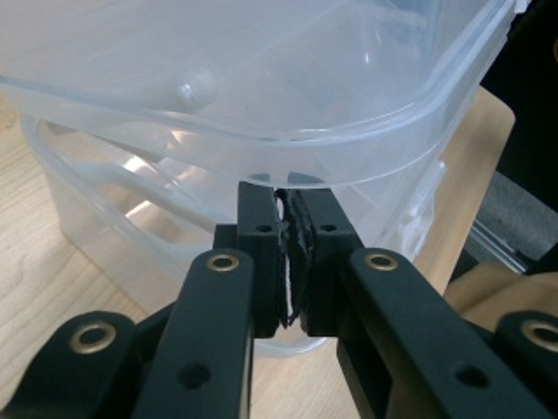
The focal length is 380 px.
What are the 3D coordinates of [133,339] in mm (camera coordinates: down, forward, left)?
(21, 59, 24)

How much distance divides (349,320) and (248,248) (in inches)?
1.04

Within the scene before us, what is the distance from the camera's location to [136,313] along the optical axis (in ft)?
0.797

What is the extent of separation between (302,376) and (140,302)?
122 mm

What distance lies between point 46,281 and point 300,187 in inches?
8.10

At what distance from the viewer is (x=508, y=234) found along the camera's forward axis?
143.6 centimetres

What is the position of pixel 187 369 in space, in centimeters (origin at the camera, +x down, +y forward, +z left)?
(2.2, 5.2, 1.3)

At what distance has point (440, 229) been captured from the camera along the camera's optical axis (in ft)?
1.262

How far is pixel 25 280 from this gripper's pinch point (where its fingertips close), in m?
0.206

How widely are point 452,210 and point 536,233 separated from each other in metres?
1.352

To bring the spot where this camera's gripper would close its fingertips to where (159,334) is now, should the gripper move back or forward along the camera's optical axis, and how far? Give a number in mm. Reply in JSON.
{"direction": "back", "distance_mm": 39}

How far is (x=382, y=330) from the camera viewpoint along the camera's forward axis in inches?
2.49

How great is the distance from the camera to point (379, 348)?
2.56 inches

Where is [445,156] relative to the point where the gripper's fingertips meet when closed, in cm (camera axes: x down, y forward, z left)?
(-5.6, 34.0, -19.3)

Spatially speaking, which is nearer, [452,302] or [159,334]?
[159,334]

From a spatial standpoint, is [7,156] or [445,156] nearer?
[7,156]

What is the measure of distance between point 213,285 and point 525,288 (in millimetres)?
414

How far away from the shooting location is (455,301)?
39.1 centimetres

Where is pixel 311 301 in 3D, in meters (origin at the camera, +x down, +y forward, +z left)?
(0.021, 0.088, -0.007)

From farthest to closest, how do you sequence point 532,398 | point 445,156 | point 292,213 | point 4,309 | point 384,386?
1. point 445,156
2. point 4,309
3. point 292,213
4. point 384,386
5. point 532,398

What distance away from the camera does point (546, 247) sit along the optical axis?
1.476 metres

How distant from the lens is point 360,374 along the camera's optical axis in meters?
0.075

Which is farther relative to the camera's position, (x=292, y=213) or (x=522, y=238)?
(x=522, y=238)

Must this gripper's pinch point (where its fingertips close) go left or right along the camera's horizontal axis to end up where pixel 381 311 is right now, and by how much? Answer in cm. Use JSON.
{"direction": "right", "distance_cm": 2.0}

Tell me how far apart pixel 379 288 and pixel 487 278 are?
0.417m

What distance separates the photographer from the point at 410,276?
0.242ft

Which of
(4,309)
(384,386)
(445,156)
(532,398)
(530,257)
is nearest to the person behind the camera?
(532,398)
